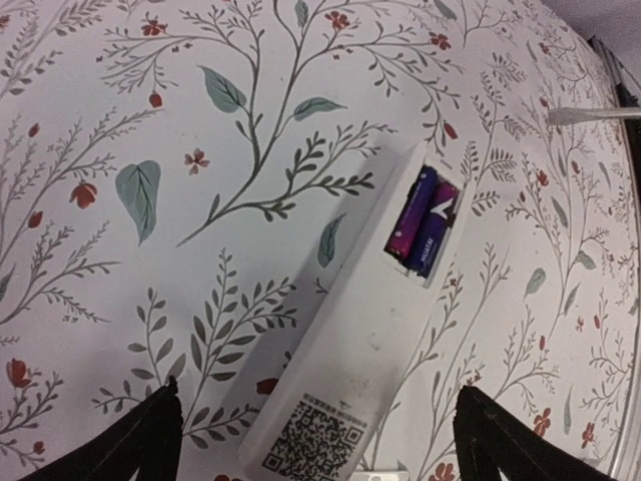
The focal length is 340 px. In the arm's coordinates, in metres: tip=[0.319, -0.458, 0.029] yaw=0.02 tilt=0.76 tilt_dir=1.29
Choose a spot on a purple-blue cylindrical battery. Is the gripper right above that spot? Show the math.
Purple-blue cylindrical battery: pixel (399, 243)
Going straight down, the gripper lands at: (314, 405)
Gap right in the picture: about 0.033 m
Gap up in the picture: about 0.055 m
Picture right, in the arm's axes = (cos(yaw), sin(yaw)) = (cos(0.02), sin(0.02)) = (1.000, 0.020)
Picture up, in the arm's axes = (-sin(yaw), cos(yaw)) = (-0.020, 1.000)
Move = gap right * picture right + gap up * picture up = 0.033 * (1.000, 0.020) + 0.055 * (-0.020, 1.000) = (0.032, 0.056) m
New position = tip + move = (0.319, -0.458) + (0.032, 0.056) = (0.351, -0.402) m
Distance to move = sqrt(0.032^2 + 0.056^2) = 0.064 m
Lined up (within 0.02 m)? 0.064 >= 0.02, so no
